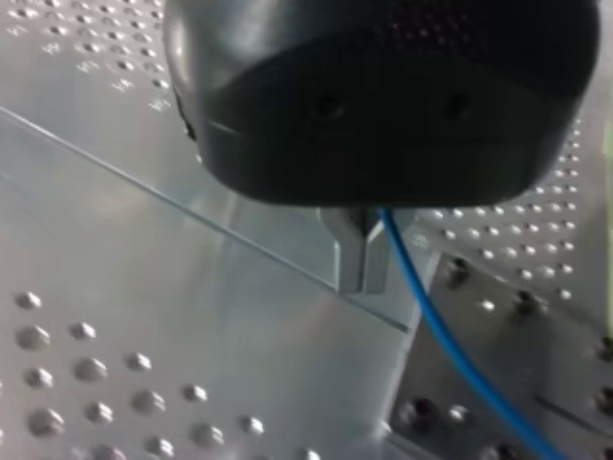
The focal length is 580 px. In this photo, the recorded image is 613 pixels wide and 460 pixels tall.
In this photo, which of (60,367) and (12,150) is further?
(12,150)

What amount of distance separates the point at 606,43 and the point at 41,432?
2.041ft

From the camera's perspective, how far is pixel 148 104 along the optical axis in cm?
28.1

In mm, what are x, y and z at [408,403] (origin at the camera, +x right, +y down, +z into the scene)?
(34, 58, 193)

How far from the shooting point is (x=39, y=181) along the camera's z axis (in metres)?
0.23

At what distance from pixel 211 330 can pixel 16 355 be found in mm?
59

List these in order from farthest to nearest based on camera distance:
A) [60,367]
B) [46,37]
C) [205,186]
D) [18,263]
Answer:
[46,37], [205,186], [18,263], [60,367]

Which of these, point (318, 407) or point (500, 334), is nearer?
point (318, 407)

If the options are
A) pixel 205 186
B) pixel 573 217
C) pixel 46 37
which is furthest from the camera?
pixel 573 217

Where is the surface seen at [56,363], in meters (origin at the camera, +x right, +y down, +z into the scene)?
(-0.075, 0.040, 0.175)

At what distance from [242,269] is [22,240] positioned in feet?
0.25

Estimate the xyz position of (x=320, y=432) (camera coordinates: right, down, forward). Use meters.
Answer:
(0.005, 0.065, 0.184)

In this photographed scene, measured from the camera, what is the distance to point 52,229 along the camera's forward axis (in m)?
0.21

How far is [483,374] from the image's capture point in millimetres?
218

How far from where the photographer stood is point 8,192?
0.710ft

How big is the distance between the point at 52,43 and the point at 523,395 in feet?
0.88

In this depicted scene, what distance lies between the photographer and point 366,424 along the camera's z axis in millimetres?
191

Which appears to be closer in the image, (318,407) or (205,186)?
(318,407)

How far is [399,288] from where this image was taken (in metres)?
0.24

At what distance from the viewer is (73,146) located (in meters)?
0.24

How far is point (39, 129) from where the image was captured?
0.25 metres

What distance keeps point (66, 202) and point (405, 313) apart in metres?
0.14

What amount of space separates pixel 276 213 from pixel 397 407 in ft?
0.33
